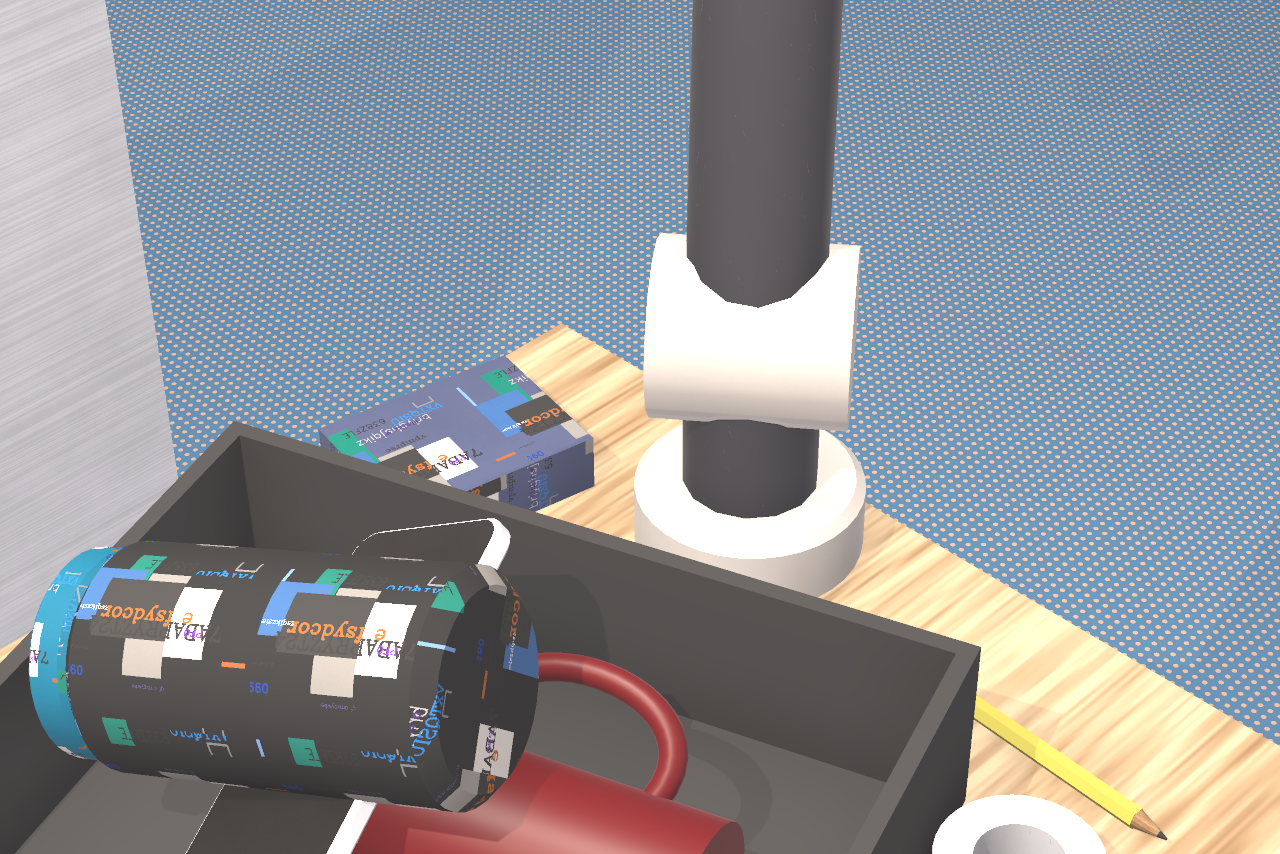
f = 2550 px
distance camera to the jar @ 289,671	778 mm
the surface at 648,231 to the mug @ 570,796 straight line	1563 mm
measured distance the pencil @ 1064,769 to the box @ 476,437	278 mm
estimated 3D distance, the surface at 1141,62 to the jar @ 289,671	1970 mm
